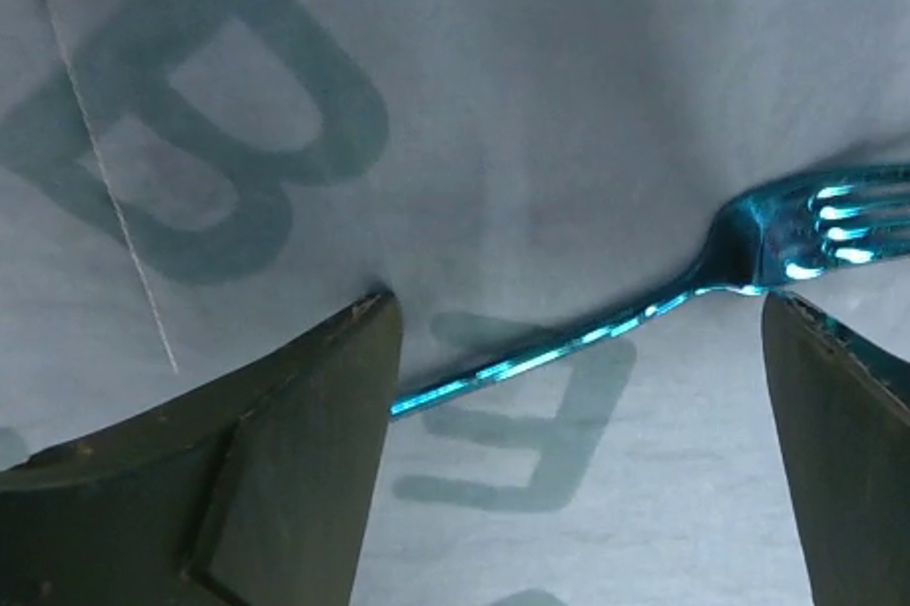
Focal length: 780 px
Where in the image can you see a fork?
Answer:
[803, 242]
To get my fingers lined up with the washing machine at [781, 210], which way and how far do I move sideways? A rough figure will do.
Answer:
I can't answer that: there isn't a washing machine in the photo.
